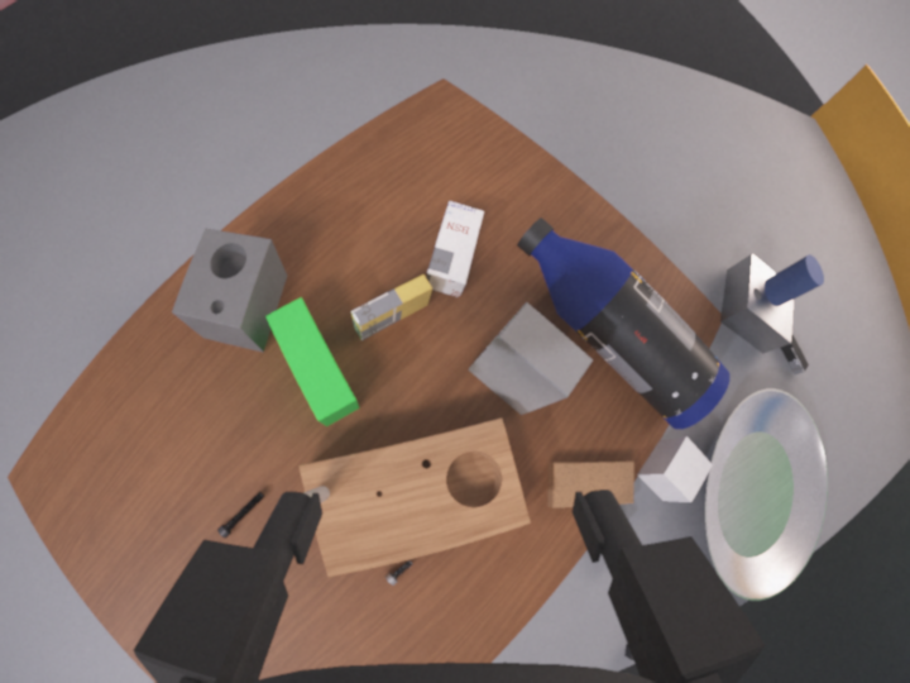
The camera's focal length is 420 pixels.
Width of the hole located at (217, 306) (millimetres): 10
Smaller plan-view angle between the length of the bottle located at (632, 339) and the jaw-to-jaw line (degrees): 43
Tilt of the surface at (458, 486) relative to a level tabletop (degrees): 0
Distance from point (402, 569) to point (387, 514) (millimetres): 53
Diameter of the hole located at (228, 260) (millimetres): 27
